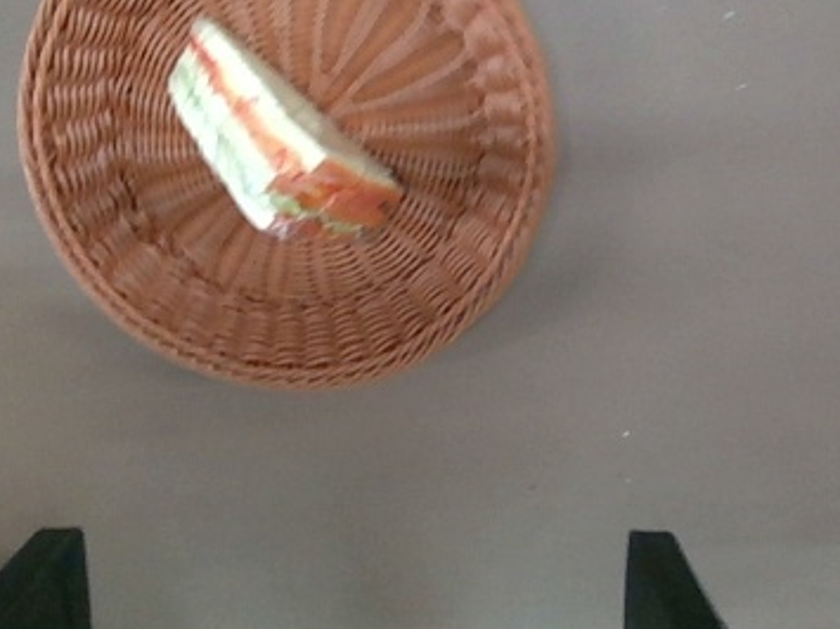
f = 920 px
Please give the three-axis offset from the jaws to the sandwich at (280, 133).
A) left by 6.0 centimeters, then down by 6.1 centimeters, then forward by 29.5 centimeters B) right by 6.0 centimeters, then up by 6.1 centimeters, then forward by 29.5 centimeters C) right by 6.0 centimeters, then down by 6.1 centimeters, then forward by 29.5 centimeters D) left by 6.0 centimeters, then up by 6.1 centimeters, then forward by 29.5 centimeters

D

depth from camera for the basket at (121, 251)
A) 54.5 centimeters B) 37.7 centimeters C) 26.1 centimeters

A

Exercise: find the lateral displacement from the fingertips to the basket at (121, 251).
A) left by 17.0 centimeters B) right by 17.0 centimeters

A

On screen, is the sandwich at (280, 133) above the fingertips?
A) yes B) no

A

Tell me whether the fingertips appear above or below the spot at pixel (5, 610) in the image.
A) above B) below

A

